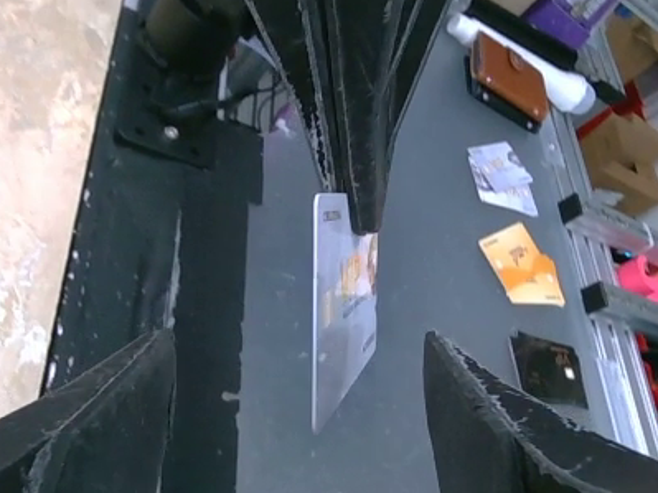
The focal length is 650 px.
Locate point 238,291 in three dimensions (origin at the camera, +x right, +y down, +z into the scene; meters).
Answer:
(-0.060, 0.029, 0.427)

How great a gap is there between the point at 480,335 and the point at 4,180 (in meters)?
0.384

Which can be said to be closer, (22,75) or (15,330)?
(15,330)

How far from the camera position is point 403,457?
0.445 meters

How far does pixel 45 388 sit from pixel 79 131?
6.75 inches

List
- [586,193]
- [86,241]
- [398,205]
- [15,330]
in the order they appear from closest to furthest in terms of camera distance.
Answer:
[15,330] < [86,241] < [398,205] < [586,193]

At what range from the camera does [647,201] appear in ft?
8.297

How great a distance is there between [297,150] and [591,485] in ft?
1.547

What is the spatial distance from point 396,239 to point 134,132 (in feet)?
0.754

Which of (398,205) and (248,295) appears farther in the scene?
(398,205)

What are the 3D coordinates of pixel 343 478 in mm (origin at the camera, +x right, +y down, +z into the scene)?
(9, 148, 410)

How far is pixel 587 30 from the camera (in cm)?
86.4

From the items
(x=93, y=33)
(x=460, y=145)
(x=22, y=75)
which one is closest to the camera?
(x=22, y=75)

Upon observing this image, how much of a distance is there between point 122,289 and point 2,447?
31.3 centimetres

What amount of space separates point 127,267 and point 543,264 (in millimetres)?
433

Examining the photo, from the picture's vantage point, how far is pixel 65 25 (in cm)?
44.9

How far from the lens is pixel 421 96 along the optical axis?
665 millimetres

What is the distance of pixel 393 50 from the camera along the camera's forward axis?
0.146 m

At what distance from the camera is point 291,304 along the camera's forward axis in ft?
1.466

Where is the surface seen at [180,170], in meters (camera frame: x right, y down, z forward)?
(-0.103, -0.053, 0.445)

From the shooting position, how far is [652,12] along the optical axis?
4.304 feet

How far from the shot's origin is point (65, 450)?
83mm
